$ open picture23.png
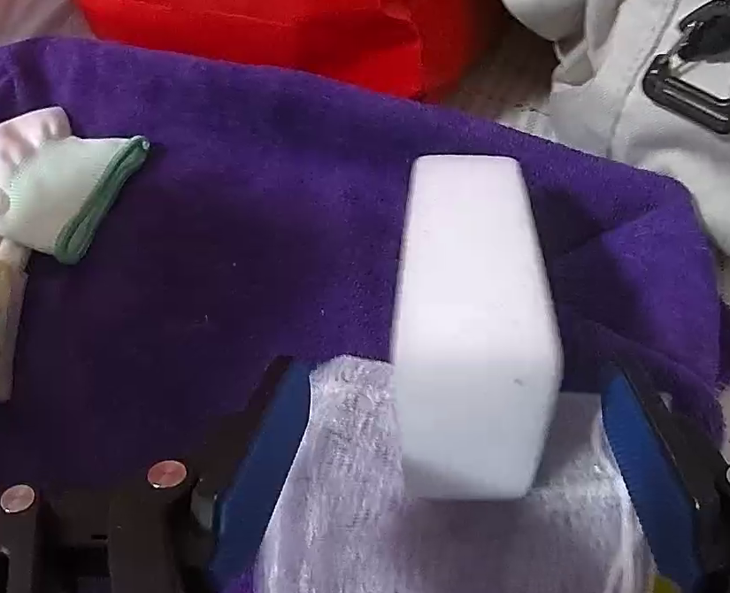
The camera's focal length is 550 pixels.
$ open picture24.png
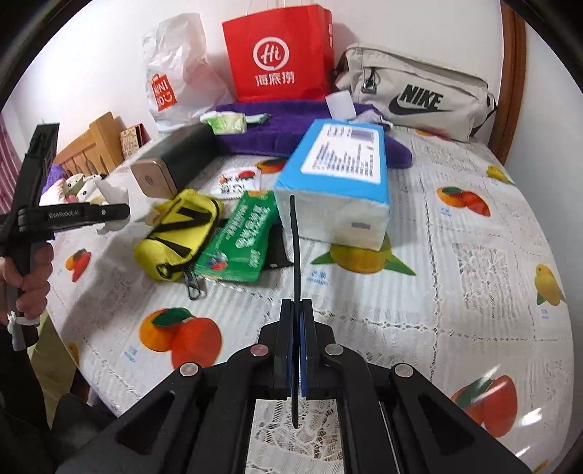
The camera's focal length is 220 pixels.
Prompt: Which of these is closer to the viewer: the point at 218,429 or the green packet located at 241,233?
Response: the point at 218,429

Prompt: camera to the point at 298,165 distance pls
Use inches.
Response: about 7.1 inches

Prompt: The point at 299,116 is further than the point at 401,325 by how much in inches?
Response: about 11.0 inches

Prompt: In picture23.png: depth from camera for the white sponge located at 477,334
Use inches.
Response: about 3.9 inches

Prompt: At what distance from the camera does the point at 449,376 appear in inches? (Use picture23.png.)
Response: about 3.9 inches

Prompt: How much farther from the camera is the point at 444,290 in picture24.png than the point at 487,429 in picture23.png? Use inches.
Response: 1.9 inches

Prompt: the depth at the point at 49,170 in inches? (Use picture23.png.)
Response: about 8.7 inches

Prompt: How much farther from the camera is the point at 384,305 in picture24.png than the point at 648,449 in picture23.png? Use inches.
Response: 2.7 inches

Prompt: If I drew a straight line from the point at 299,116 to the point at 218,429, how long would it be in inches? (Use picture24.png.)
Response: about 19.7 inches

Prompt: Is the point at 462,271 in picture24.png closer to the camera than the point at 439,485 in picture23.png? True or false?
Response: false

